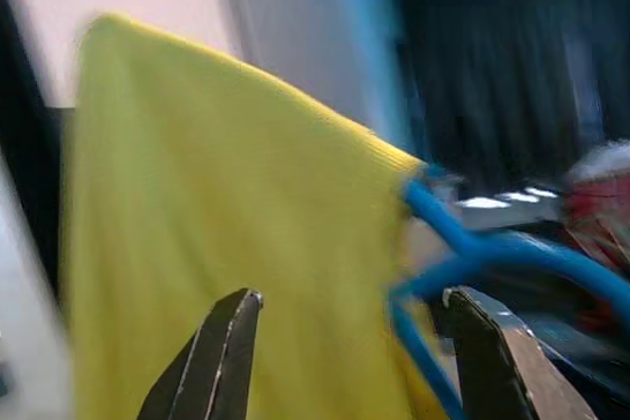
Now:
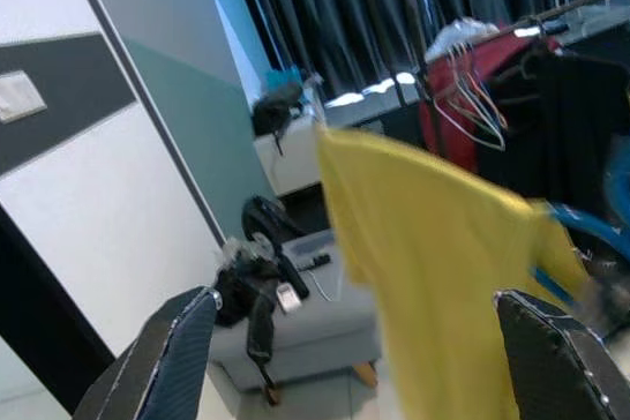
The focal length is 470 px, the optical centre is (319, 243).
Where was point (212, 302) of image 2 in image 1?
on the gripper
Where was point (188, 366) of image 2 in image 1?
on the gripper
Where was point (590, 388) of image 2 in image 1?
on the gripper
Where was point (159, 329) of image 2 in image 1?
on the gripper
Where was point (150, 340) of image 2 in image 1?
on the gripper
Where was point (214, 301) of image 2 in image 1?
on the gripper
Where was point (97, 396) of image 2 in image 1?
on the gripper
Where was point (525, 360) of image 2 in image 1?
on the gripper
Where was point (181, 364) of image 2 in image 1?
on the gripper
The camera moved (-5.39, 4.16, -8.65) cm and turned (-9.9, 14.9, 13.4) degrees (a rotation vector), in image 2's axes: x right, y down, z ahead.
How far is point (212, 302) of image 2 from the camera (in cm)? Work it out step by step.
Match in image 1: it moves with the camera, so can't triangulate
Estimated depth ≈ 10.9 cm
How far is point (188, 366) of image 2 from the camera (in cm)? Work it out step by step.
Match in image 1: it moves with the camera, so can't triangulate
Estimated depth ≈ 8.9 cm
